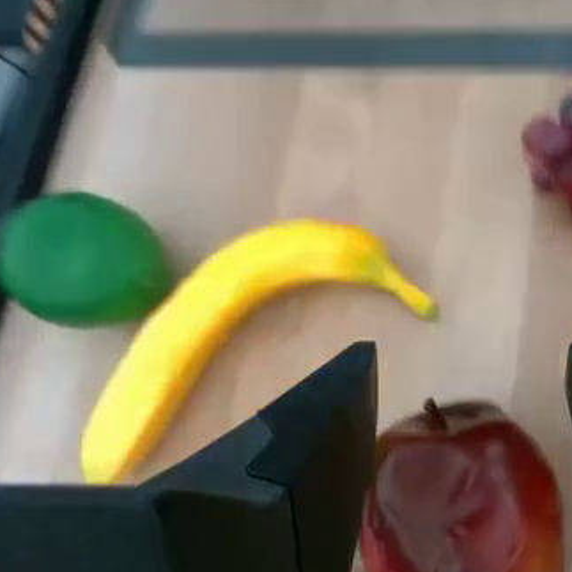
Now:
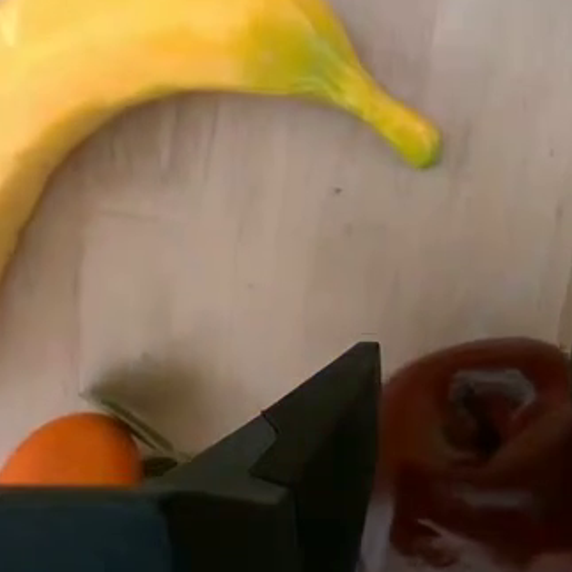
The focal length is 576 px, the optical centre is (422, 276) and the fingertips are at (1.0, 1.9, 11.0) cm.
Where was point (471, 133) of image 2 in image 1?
[455, 304]
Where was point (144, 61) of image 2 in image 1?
[292, 265]
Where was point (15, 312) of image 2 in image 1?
[196, 408]
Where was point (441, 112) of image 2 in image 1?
[439, 294]
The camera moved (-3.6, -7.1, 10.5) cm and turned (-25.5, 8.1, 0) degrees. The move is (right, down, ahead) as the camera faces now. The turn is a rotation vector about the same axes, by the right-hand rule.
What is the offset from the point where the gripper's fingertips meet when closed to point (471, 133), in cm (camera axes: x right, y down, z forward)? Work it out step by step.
Match in image 1: (455, 304)
Lens distortion: small
Corrected for the turn = (455, 304) rotated by (25.5, -8.1, 0) degrees = (371, 34)
Shift in x = 371 - 471 = -100 px
Pixels from centre = 371 - 422 = -51 px
Depth = (focal length × move right - pixels from centre × move ahead) / shift = (576 × (-3.6) - (-51) × 10.5) / (-100) = (-2073.6 - (-535.5)) / (-100) = -1538.1 / (-100) = 15.4 cm
Right of the camera = (x - centre x) × depth / focal length = (471 - 422) × 15.4 / 576 = 1.3 cm
Down from the camera = (y - centre y) × depth / focal length = (133 - 276) × 15.4 / 576 = -3.8 cm
From the fingertips = (right, down, depth) - fingertips = (1.3, -3.8, 15.4) - (1.0, 1.9, 11.0) = (0.3, -5.7, 4.4) cm
Would the fingertips close on that exact spot? no
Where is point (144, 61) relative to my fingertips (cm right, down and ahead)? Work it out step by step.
Match in image 1: (292, 265)
Lens distortion: small
Corrected for the turn = (292, 265) rotated by (25.5, -8.1, 0) degrees = (180, -20)
Shift in y = -20 - 61 = -81 px
Pixels from centre = -20 - 276 = -296 px
Depth = (focal length × move down - pixels from centre × move ahead) / shift = (576 × (-7.1) - (-296) × 10.5) / (-81) = (-4089.6 - (-3108)) / (-81) = -981.6 / (-81) = 12.1 cm
Right of the camera = (x - centre x) × depth / focal length = (144 - 422) × 12.1 / 576 = -5.8 cm
Down from the camera = (y - centre y) × depth / focal length = (61 - 276) × 12.1 / 576 = -4.5 cm
From the fingertips = (right, down, depth) - fingertips = (-5.8, -4.5, 12.1) - (1.0, 1.9, 11.0) = (-6.8, -6.4, 1.1) cm
Would the fingertips close on that exact spot? no
